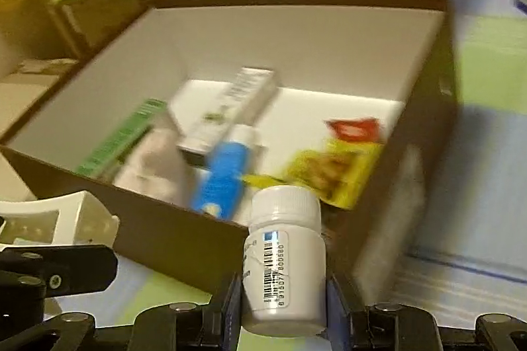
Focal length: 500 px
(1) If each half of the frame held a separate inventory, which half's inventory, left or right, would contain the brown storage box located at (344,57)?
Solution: right
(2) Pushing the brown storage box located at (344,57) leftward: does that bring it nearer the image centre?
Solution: yes
